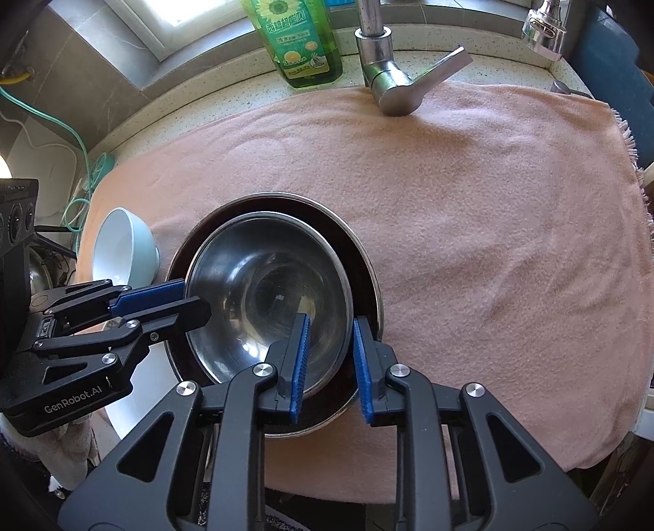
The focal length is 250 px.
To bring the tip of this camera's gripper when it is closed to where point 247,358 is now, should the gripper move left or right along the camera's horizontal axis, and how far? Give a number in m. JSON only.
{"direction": "left", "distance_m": 0.055}

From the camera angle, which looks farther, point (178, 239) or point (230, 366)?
point (178, 239)

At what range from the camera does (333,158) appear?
217 mm

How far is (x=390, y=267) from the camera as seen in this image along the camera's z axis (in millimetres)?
185

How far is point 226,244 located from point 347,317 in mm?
90

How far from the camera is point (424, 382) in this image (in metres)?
0.07

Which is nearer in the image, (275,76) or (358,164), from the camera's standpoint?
(358,164)

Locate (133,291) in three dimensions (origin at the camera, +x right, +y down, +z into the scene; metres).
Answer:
(-0.124, 0.021, 0.124)

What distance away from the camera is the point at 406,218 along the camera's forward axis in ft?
0.62

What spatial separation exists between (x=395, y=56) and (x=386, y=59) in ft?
0.50

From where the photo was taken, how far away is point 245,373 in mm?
73

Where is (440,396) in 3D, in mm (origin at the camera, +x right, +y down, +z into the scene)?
(37, 45, 68)

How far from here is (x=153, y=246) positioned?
21.9cm

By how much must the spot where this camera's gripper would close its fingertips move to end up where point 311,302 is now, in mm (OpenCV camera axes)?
(-11, -9, 24)

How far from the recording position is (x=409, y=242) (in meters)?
0.19

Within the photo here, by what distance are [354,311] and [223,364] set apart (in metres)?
0.09

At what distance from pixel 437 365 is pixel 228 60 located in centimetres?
50.7

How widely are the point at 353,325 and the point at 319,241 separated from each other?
1.76 inches

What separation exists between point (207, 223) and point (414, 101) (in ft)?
0.67

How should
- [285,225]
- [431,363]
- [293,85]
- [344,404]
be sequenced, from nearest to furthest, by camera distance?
[344,404]
[285,225]
[431,363]
[293,85]

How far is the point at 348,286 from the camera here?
118 millimetres

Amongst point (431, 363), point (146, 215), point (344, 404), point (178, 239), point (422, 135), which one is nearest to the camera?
point (344, 404)

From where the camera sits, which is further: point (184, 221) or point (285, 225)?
point (184, 221)

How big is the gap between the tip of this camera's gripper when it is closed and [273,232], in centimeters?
6.3

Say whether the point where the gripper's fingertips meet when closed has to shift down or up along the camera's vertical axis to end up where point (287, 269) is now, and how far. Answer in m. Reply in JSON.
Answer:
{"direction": "up", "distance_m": 0.029}

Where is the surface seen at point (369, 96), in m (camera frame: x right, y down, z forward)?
(0.044, -0.170, 0.225)

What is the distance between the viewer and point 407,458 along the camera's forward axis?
44 mm
